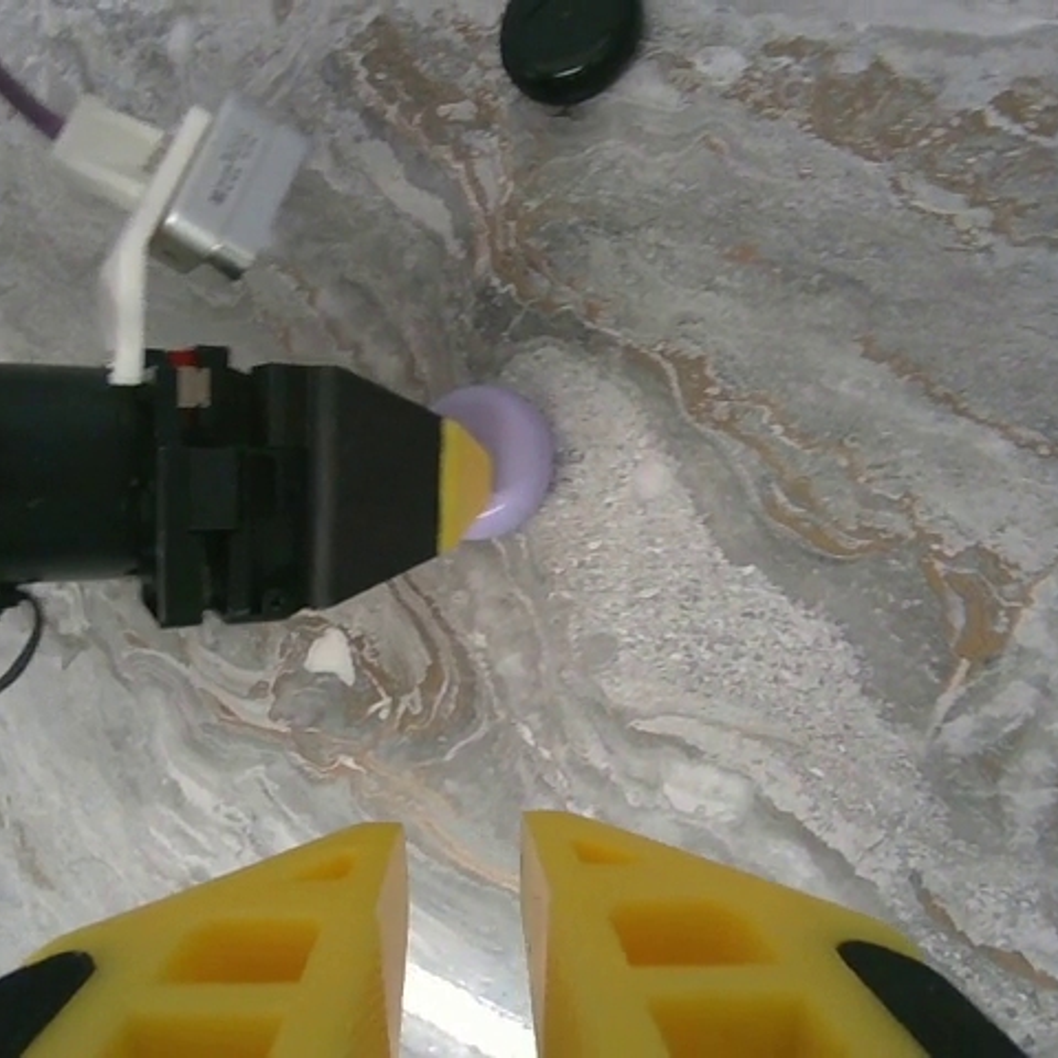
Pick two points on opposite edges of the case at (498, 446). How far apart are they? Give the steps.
Actual size ~ 4.5 cm
Edges: (487, 387), (515, 528)
Apparent size = sqrt((515 - 487)**2 + (528 - 387)**2) = 144 px
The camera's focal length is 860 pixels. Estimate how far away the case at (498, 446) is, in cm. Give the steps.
Depth = focal length * actual size / apparent size = 860 * 4.5 / 144 = 26.9 cm
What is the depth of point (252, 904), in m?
0.071
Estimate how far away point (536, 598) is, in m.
0.276
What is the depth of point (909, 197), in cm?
24.4
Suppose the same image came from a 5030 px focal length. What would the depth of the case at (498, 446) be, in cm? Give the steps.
Depth = focal length * actual size / apparent size = 5030 * 4.5 / 144 = 157.2 cm
